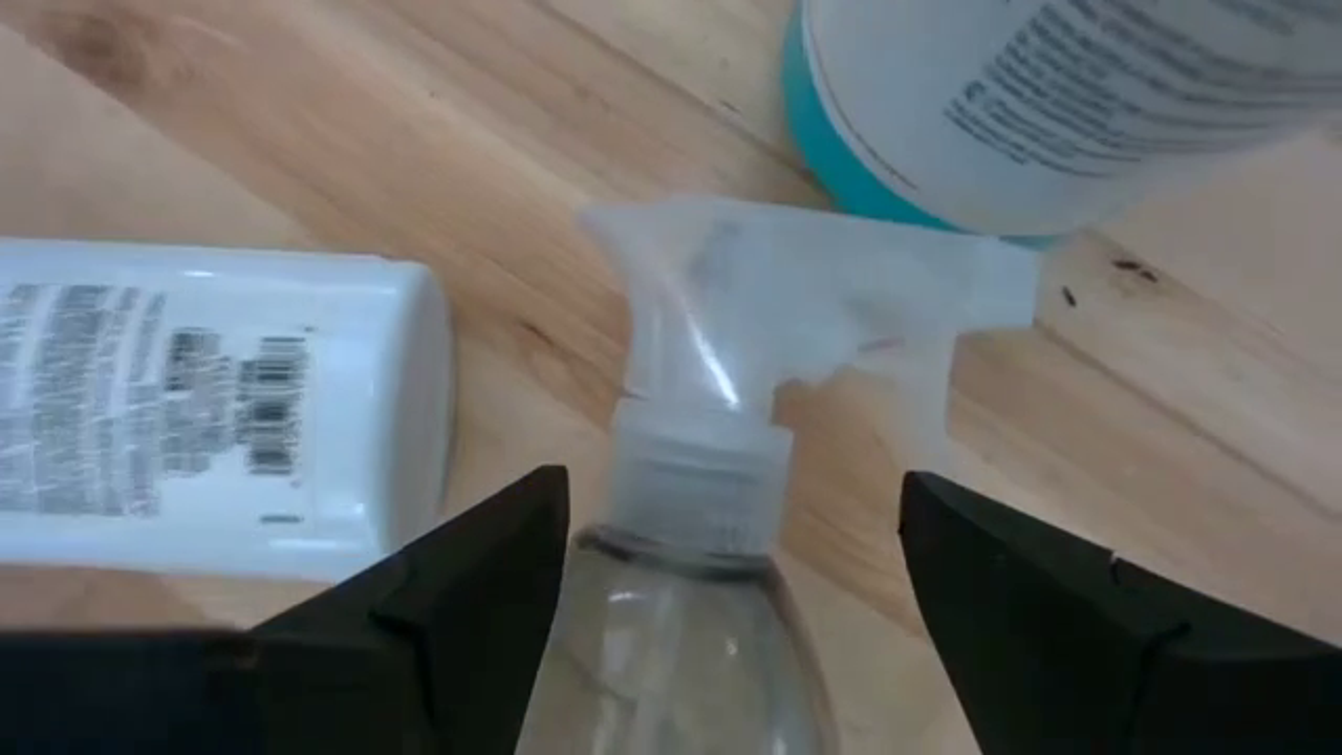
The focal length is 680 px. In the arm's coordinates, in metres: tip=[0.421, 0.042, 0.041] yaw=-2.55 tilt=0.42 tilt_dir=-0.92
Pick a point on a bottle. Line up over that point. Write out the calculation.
Bottle: pixel (225, 378)
Going straight down, the gripper lands at: (736, 497)
Gap right in the image: about -0.093 m
Gap up in the image: about 0.019 m
Image right, in the arm's axes = (cos(yaw), sin(yaw)) = (cos(-2.55), sin(-2.55)) = (-0.830, -0.558)
Image up, in the arm's axes = (-sin(yaw), cos(yaw)) = (0.558, -0.830)
Move = gap right * image right + gap up * image up = -0.093 * (-0.830, -0.558) + 0.019 * (0.558, -0.830) = (0.088, 0.036) m
Goal = tip + move = (0.421, 0.042) + (0.088, 0.036) = (0.509, 0.078) m
Length of the move = sqrt(0.088^2 + 0.036^2) = 0.095 m
Lined up before moving (within 0.02 m)? 0.095 >= 0.02, so no
